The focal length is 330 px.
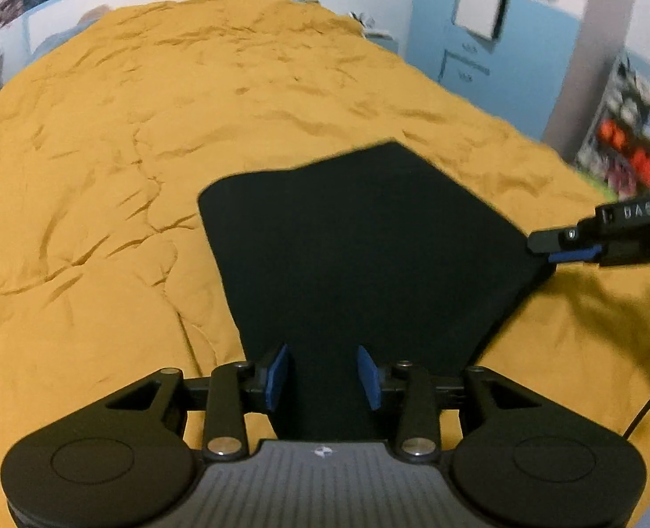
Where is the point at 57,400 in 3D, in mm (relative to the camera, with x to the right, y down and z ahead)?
(-188, 95, 159)

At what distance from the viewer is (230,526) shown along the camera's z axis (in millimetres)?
40

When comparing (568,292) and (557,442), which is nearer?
(557,442)

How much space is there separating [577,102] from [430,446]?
1723 mm

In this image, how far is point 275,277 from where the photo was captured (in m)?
0.203

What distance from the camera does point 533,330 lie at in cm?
19.7

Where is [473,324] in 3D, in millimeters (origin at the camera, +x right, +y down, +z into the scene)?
(91, 37, 185)

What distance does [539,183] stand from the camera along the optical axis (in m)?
0.372

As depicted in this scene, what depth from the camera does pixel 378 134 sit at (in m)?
0.425

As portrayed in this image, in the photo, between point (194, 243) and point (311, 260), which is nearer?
point (311, 260)

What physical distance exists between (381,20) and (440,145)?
1940mm

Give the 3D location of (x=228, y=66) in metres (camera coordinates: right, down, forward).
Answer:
(-0.233, -0.482, 0.675)

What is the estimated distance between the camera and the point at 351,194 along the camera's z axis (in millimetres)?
257

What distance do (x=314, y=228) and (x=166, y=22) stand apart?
1.381 meters

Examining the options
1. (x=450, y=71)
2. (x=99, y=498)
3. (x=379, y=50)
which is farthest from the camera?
(x=450, y=71)

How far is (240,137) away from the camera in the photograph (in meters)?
0.411

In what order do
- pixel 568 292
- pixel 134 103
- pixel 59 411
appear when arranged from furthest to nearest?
pixel 134 103 > pixel 568 292 > pixel 59 411

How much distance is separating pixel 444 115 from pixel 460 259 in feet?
1.287

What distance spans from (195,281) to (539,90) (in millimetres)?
1593

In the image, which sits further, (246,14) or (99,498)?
(246,14)

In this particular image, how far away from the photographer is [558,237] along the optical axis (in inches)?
7.78

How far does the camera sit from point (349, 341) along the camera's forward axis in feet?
0.573

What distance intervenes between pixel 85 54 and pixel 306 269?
52.69 inches
